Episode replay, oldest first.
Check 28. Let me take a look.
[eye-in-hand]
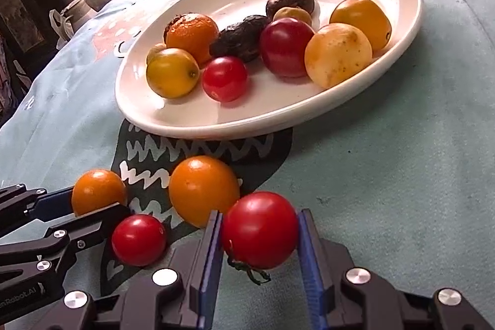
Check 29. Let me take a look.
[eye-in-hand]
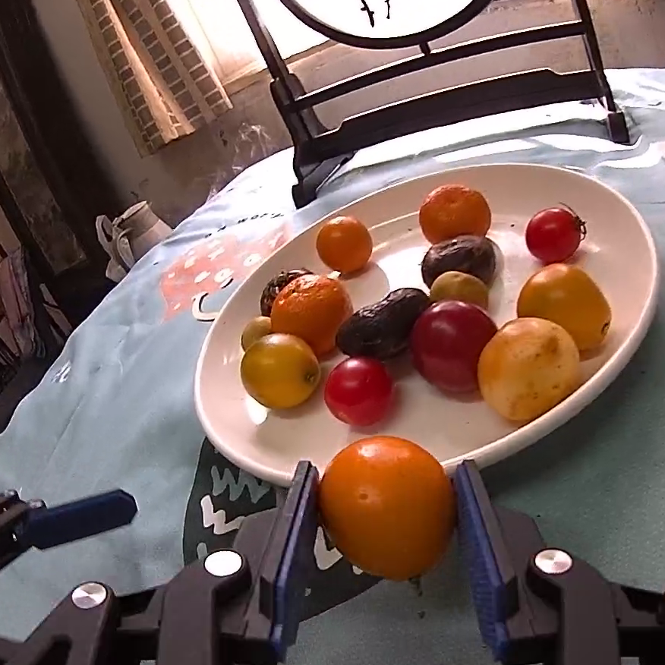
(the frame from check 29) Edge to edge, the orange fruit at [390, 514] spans 0.036 meters.
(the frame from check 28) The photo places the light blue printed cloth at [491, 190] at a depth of 0.108 meters.
